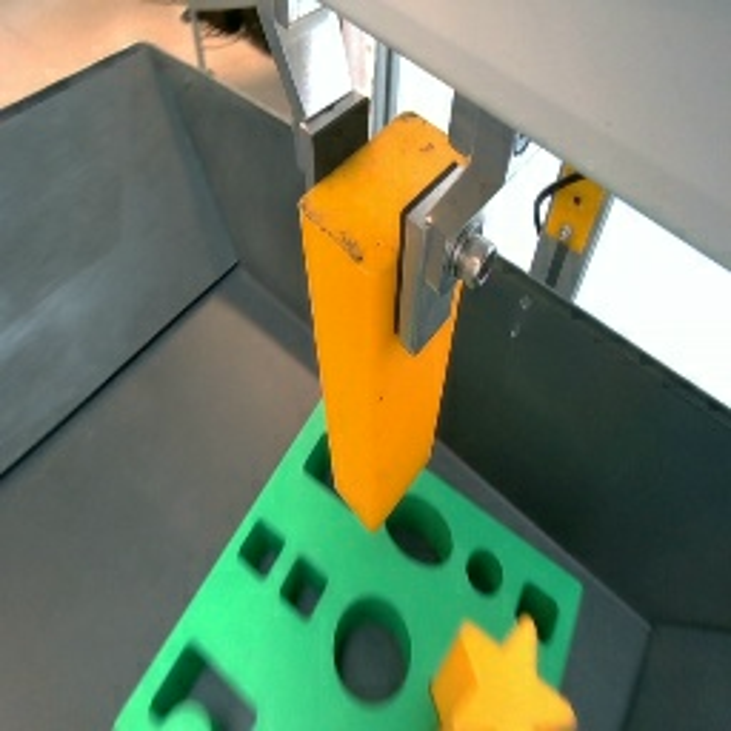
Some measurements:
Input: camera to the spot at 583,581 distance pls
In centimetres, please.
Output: Approx. 37.0 cm.
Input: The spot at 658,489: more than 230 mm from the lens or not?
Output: Yes.
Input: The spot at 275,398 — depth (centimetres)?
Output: Approx. 45.2 cm.
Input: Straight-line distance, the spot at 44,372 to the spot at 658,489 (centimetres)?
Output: Approx. 53.2 cm.
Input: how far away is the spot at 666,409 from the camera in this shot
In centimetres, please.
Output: Approx. 29.5 cm.
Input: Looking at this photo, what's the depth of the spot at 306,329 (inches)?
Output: Approx. 19.5 in.
